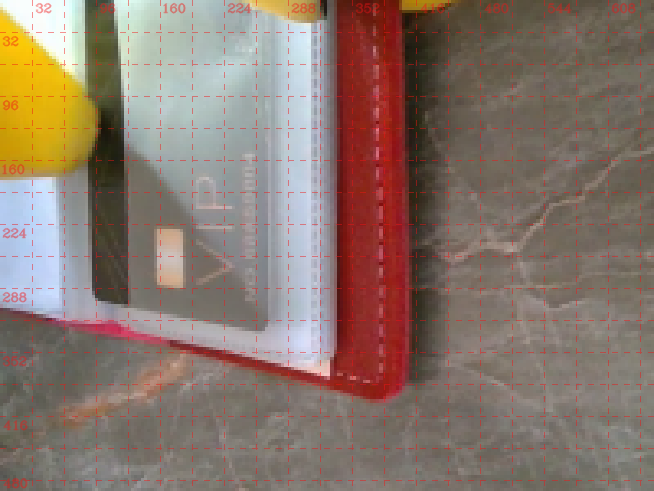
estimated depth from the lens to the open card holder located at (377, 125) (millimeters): 95
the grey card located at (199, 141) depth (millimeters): 114
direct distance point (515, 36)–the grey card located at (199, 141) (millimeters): 57
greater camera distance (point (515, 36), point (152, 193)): point (152, 193)
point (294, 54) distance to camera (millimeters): 100
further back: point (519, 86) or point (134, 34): point (134, 34)
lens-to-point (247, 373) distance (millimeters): 125
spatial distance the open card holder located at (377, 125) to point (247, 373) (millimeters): 57
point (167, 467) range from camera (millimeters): 143
